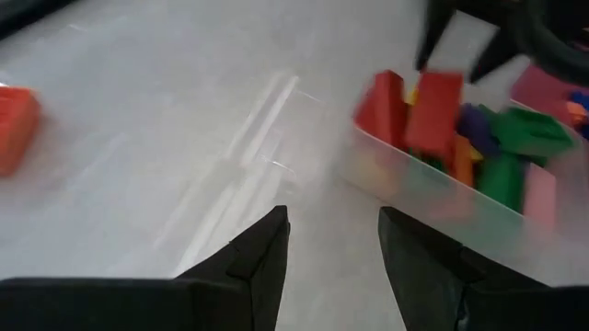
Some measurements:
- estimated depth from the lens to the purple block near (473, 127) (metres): 0.24
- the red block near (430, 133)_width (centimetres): 3
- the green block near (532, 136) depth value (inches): 9
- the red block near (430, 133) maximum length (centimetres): 6
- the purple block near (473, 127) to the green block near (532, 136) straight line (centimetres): 4
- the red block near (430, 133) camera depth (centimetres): 21
